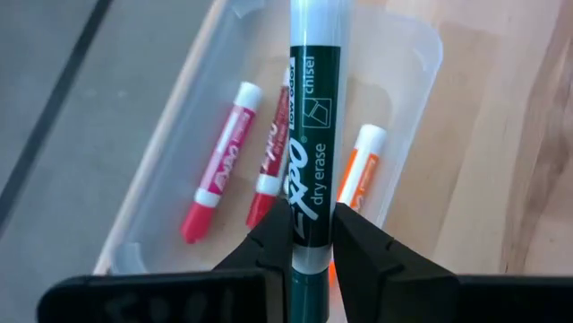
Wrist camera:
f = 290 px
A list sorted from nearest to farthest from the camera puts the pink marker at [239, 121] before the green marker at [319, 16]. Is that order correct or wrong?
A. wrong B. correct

A

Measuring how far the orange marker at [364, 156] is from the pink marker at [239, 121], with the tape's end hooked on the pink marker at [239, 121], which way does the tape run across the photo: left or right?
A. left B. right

B

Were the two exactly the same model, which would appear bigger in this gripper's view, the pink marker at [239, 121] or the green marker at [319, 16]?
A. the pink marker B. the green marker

B

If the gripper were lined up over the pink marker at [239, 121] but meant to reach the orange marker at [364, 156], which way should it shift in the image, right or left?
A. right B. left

A

